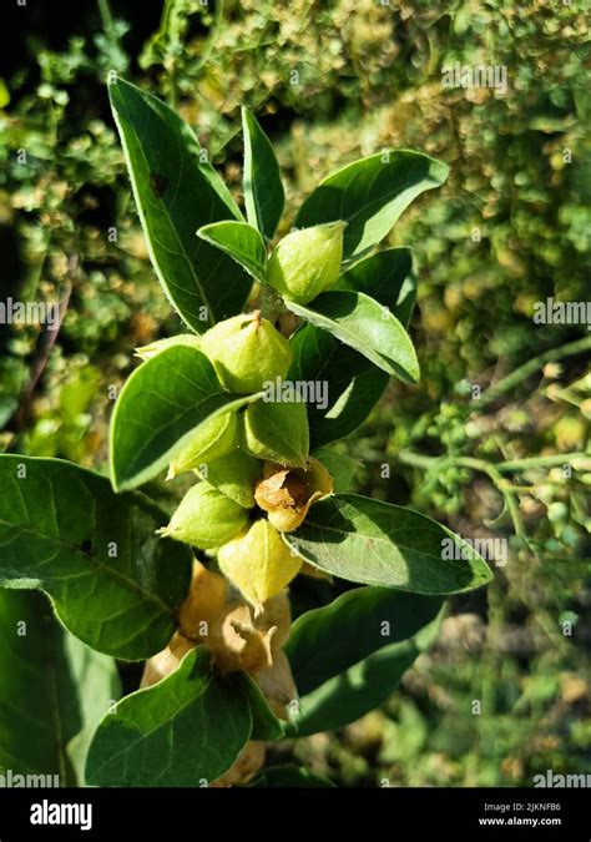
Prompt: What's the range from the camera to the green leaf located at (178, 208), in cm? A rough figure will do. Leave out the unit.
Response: 26

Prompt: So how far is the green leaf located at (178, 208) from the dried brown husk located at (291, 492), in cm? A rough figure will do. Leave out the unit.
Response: 6

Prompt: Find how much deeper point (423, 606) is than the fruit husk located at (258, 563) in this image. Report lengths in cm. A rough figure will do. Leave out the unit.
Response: 8

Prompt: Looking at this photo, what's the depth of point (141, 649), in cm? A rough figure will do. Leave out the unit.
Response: 28

